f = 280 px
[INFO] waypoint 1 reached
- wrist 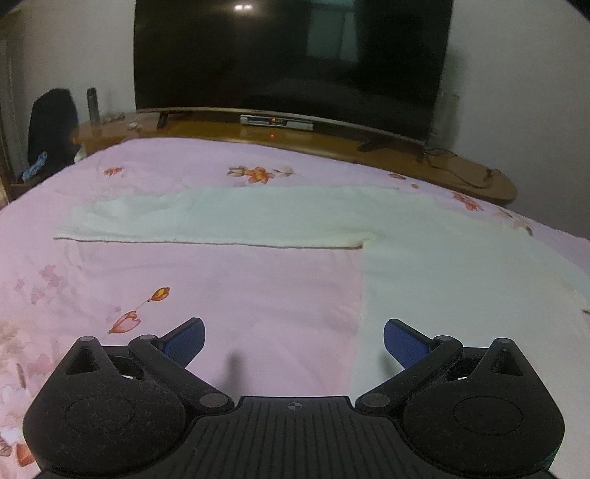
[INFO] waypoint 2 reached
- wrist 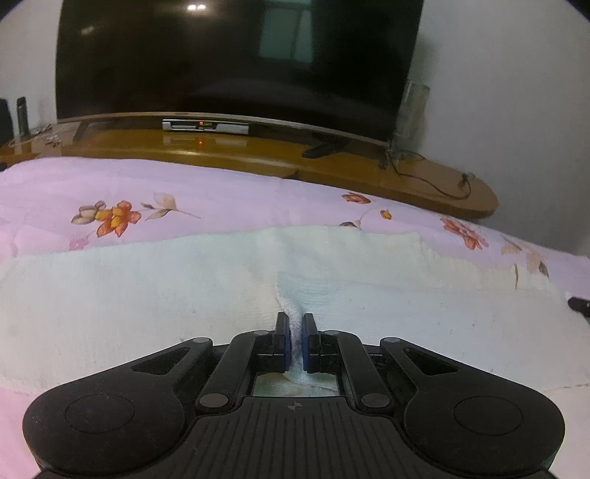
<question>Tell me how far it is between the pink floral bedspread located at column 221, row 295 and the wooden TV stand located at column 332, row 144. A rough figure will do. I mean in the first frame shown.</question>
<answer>Roughly 74 cm in a straight line.</answer>
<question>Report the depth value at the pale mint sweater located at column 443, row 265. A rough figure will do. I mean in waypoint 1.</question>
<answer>Approximately 28 cm.</answer>
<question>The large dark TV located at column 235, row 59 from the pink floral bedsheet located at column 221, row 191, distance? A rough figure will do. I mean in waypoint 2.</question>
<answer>About 54 cm, straight-line.</answer>
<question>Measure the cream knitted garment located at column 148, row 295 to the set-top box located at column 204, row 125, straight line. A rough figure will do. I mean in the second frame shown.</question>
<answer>Close to 68 cm.</answer>
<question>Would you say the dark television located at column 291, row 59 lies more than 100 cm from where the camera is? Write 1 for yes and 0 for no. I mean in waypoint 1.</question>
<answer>0</answer>
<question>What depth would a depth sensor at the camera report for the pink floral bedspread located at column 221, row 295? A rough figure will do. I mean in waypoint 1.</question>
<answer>It's 22 cm away.</answer>
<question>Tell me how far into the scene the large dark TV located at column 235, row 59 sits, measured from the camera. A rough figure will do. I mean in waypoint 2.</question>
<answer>About 56 cm from the camera.</answer>
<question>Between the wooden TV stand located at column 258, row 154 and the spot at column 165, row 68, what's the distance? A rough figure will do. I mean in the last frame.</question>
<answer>Just about 39 cm.</answer>
